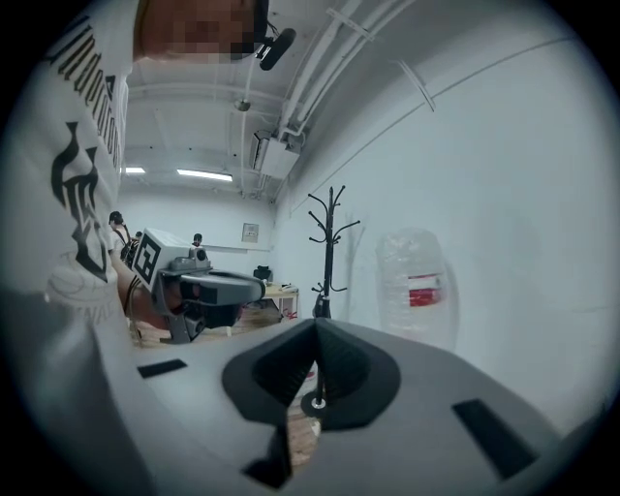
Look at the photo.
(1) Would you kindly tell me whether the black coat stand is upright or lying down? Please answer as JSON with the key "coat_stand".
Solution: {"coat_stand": "upright"}
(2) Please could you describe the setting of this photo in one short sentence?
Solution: It is an indoor room with white walls, ceiling lights and exposed pipes overhead.
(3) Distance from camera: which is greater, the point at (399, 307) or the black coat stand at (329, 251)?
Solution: black coat stand at (329, 251)
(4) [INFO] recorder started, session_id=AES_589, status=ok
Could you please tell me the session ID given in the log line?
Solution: AES_589
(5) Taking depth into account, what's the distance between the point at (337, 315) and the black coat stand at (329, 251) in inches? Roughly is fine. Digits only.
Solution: 23
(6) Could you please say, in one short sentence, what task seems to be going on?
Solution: Someone in a white printed shirt seems to be handling or demonstrating gripper devices, though the exact task isn't clear.
